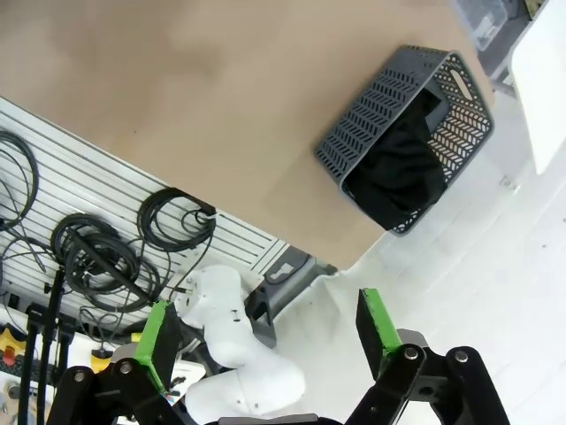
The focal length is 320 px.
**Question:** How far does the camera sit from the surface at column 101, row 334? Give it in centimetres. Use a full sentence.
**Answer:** The surface at column 101, row 334 has a depth from the camera of 79.1 cm.

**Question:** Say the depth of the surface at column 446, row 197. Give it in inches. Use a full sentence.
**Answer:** The surface at column 446, row 197 has a depth from the camera of 67.4 in.

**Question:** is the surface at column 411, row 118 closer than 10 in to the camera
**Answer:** no

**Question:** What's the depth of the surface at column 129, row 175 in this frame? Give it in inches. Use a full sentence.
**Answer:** The distance between the lens and the surface at column 129, row 175 is 24.3 in.

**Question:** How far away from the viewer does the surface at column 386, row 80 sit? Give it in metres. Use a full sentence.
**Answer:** Looking through the camera, the surface at column 386, row 80 is about 0.482 m away.

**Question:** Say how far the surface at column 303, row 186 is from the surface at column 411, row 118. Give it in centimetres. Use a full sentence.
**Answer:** The vector from the surface at column 303, row 186 to the surface at column 411, row 118 has a length of 24.1 cm.

